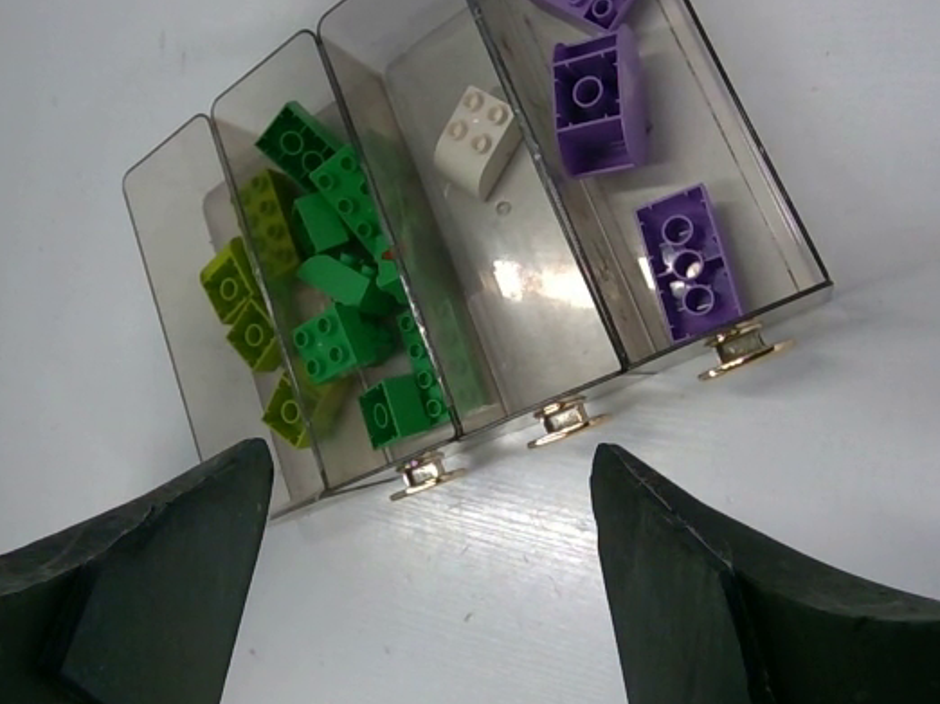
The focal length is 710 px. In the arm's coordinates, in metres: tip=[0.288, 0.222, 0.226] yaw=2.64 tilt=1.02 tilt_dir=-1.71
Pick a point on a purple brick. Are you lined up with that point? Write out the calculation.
Purple brick: pixel (681, 234)
Where the gripper would land if it went straight down: (668, 428)
Error right in the image ≈ 0.011 m
Error up in the image ≈ 0.088 m
Image right, in the arm's axes = (cos(yaw), sin(yaw)) = (cos(2.64), sin(2.64)) = (-0.877, 0.481)
Image up, in the arm's axes = (-sin(yaw), cos(yaw)) = (-0.481, -0.877)
Move = error right × image right + error up × image up = 0.011 × (-0.877, 0.481) + 0.088 × (-0.481, -0.877) = (-0.052, -0.072) m
Target = tip + move = (0.288, 0.222) + (-0.052, -0.072) = (0.236, 0.150) m
Distance to move = √((-0.052)² + (-0.072)²) = 0.089 m
Lined up (within 0.02 m)? 0.089 ≥ 0.02, so no
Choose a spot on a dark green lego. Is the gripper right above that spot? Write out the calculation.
Dark green lego: pixel (298, 141)
Where the gripper would land if it went straight down: (668, 428)
Error right in the image ≈ -0.200 m
Error up in the image ≈ 0.164 m
Image right, in the arm's axes = (cos(yaw), sin(yaw)) = (cos(2.64), sin(2.64)) = (-0.877, 0.481)
Image up, in the arm's axes = (-sin(yaw), cos(yaw)) = (-0.481, -0.877)
Move = error right × image right + error up × image up = -0.200 × (-0.877, 0.481) + 0.164 × (-0.481, -0.877) = (0.097, -0.240) m
Target = tip + move = (0.288, 0.222) + (0.097, -0.240) = (0.385, -0.018) m
Distance to move = √(0.097² + (-0.240)²) = 0.259 m
Lined up (within 0.02 m)? 0.259 ≥ 0.02, so no
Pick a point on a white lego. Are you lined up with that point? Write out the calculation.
White lego: pixel (478, 144)
Where the gripper would land if it went straight down: (668, 428)
Error right in the image ≈ -0.086 m
Error up in the image ≈ 0.142 m
Image right, in the arm's axes = (cos(yaw), sin(yaw)) = (cos(2.64), sin(2.64)) = (-0.877, 0.481)
Image up, in the arm's axes = (-sin(yaw), cos(yaw)) = (-0.481, -0.877)
Move = error right × image right + error up × image up = -0.086 × (-0.877, 0.481) + 0.142 × (-0.481, -0.877) = (0.007, -0.166) m
Target = tip + move = (0.288, 0.222) + (0.007, -0.166) = (0.295, 0.056) m
Distance to move = √(0.007² + (-0.166)²) = 0.166 m
Lined up (within 0.02 m)? 0.166 ≥ 0.02, so no
